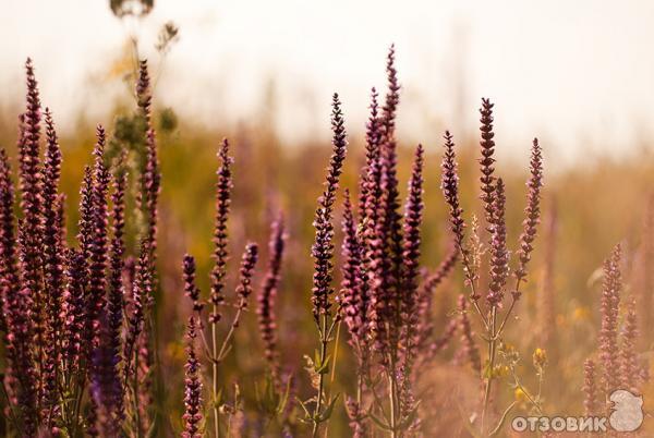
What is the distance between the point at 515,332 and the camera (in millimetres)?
6609

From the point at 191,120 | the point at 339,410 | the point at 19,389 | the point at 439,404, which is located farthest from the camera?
the point at 191,120

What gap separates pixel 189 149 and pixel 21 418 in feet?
24.6

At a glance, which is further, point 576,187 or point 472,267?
point 576,187

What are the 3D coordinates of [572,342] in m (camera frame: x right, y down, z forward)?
(1.76, 0.89, 6.02)

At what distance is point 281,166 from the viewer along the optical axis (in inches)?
489

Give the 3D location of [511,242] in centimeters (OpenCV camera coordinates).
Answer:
(209, 26, 949)

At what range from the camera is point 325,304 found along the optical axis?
2.94 metres

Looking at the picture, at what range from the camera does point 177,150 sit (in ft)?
32.4

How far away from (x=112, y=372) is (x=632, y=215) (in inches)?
241

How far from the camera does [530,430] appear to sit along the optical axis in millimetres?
3570

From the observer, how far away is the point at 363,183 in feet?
9.26

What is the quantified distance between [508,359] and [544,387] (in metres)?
1.63

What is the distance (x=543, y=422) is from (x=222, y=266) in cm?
144

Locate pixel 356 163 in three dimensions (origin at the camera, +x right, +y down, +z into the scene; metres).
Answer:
(0.28, -0.51, 7.76)

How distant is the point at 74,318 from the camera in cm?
299

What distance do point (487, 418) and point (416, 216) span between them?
38.5 inches

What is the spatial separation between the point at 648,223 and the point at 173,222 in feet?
16.7

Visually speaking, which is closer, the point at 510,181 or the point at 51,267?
the point at 51,267

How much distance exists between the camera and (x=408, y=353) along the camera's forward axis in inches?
114

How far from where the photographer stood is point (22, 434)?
9.74ft

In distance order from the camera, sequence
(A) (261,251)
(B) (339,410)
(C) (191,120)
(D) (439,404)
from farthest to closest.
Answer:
(C) (191,120) > (A) (261,251) > (B) (339,410) > (D) (439,404)

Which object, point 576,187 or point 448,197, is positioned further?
point 576,187
